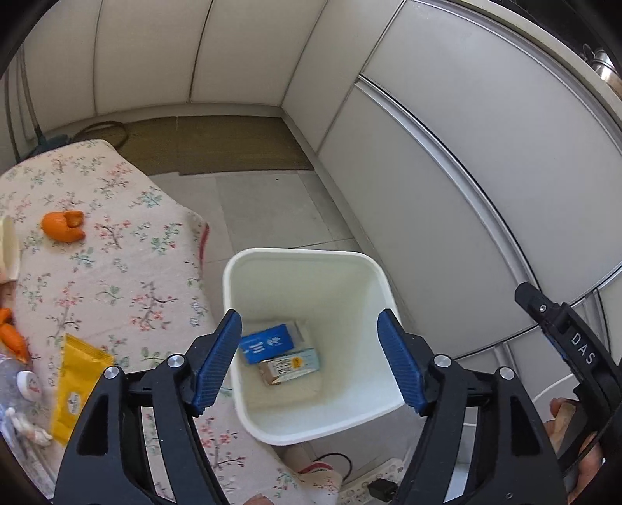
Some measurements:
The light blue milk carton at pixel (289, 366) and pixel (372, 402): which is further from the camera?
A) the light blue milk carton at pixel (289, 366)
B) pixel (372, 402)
A) the light blue milk carton at pixel (289, 366)
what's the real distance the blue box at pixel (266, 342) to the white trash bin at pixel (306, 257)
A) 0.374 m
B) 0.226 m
B) 0.226 m
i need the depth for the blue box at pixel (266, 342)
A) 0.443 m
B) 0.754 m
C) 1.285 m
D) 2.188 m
A) 0.443 m
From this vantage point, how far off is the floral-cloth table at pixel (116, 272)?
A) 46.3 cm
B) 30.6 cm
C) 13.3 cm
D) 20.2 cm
D) 20.2 cm
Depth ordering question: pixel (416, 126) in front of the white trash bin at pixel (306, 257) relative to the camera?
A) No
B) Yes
A) No
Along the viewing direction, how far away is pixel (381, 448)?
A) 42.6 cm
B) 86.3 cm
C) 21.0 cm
A) 42.6 cm
